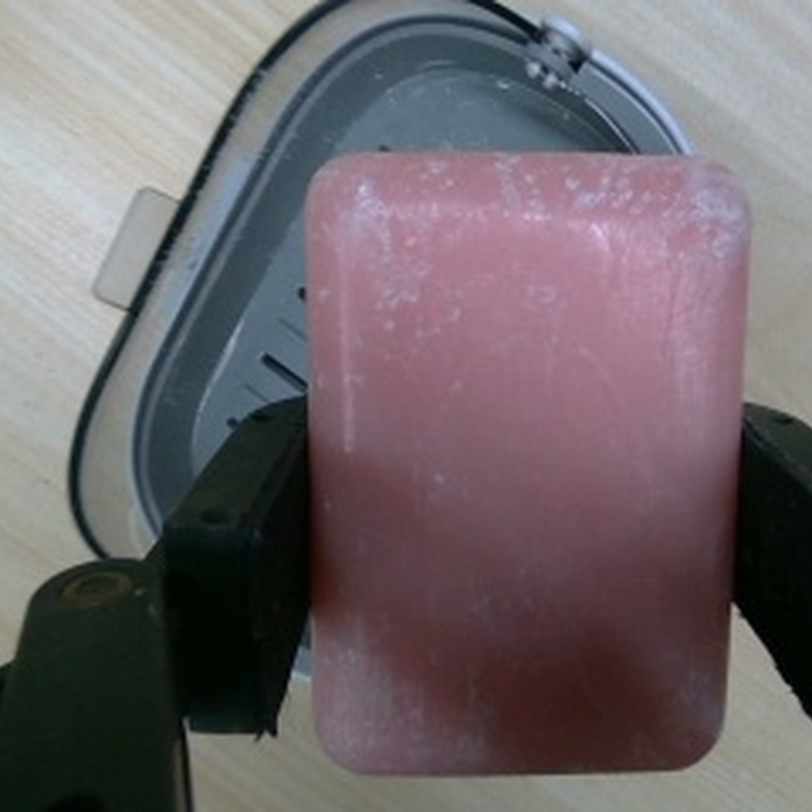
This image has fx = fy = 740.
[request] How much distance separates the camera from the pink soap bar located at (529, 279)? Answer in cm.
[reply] 7.5cm.
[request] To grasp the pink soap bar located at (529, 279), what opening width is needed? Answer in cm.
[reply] 4.6cm.
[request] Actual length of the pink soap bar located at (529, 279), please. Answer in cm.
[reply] 6.7cm.
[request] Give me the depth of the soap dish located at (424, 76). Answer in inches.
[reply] 5.9in.
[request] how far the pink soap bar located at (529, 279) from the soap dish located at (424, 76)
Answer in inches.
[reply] 3.7in.
